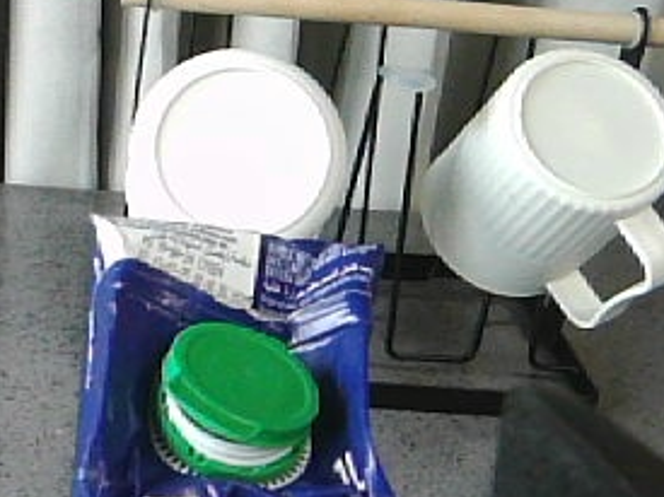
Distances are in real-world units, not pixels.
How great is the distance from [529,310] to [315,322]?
396 mm

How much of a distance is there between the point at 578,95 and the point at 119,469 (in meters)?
0.325

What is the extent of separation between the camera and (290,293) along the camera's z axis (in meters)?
0.253

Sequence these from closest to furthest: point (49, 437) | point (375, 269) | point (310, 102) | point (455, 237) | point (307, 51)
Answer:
point (375, 269) < point (310, 102) < point (49, 437) < point (455, 237) < point (307, 51)

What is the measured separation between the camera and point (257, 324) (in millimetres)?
245

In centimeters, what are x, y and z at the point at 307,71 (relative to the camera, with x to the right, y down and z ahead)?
(-1.4, -10.1, 67.5)

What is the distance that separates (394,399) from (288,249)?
0.300 meters

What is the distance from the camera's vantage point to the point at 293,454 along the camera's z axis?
8.70 inches

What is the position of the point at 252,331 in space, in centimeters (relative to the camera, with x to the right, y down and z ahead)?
(-1.6, 1.6, 23.3)

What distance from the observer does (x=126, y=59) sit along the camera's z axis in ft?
2.169

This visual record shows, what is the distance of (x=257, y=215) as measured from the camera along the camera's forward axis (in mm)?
449

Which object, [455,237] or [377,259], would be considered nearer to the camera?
[377,259]

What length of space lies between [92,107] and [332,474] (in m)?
0.489

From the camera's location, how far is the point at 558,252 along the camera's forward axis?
0.511 m

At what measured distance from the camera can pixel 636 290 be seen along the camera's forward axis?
19.36 inches

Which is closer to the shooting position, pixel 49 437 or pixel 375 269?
pixel 375 269

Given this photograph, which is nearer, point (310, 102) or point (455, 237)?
point (310, 102)

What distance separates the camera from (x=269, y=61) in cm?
45.6

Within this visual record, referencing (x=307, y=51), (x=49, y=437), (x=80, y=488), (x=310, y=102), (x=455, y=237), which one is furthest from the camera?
(x=307, y=51)

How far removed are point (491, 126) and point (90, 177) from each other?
0.965 ft

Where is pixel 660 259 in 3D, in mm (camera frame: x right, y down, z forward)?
(126, 4, 483)

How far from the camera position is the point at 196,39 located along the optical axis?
25.68 inches

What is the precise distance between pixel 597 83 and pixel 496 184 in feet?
0.188
